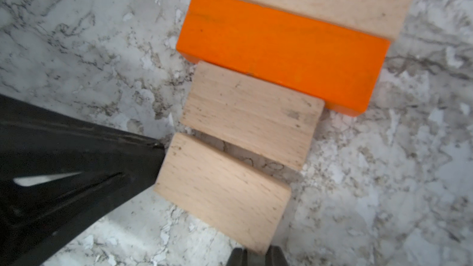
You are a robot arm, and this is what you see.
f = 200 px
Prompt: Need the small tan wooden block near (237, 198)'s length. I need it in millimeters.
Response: 58 mm

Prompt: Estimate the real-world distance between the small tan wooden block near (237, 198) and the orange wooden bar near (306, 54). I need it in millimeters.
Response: 63 mm

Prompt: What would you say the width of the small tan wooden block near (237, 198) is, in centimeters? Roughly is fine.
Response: 3 cm

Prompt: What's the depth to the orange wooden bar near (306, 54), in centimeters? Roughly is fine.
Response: 8 cm

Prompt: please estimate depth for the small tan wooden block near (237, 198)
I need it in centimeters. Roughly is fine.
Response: 9 cm

